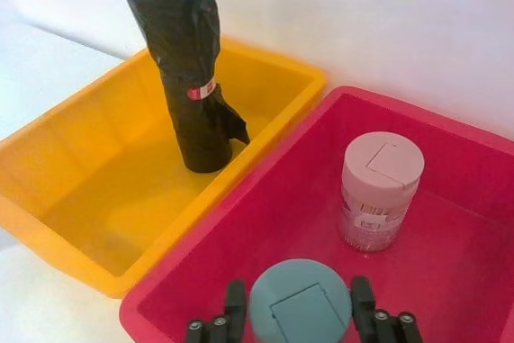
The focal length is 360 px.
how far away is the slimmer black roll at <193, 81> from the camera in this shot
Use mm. 253 mm.
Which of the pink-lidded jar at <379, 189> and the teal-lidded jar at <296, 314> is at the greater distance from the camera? The pink-lidded jar sits farther back.
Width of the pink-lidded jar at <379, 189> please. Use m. My estimate is 0.048 m.
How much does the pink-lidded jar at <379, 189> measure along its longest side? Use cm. 8.9 cm.
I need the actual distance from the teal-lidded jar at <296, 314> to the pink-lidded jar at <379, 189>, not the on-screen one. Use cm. The distance is about 9.6 cm.
